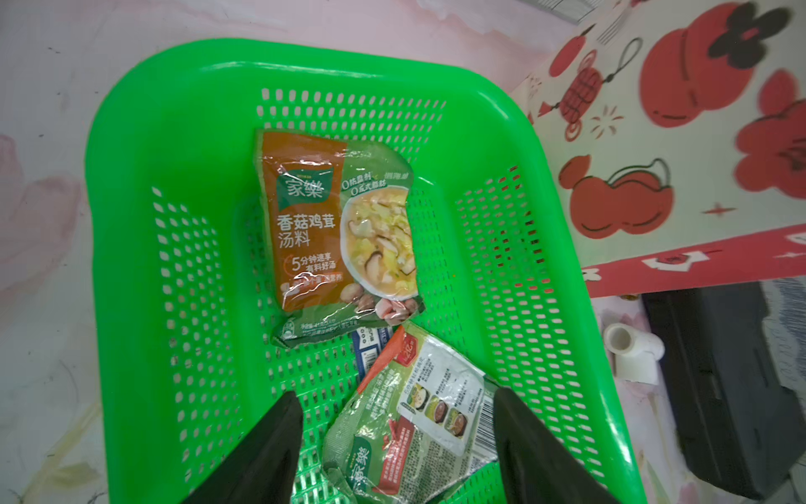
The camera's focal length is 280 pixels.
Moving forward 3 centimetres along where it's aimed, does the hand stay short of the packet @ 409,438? Yes
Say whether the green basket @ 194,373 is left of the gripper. Yes
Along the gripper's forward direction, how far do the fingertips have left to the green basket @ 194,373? About 3.6 centimetres
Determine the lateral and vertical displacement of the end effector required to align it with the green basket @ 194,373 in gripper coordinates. 10.1 centimetres to the left and 2.8 centimetres down
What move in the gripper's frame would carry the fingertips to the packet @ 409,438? 0.9 centimetres to the right, 13.8 centimetres down and 7.2 centimetres forward
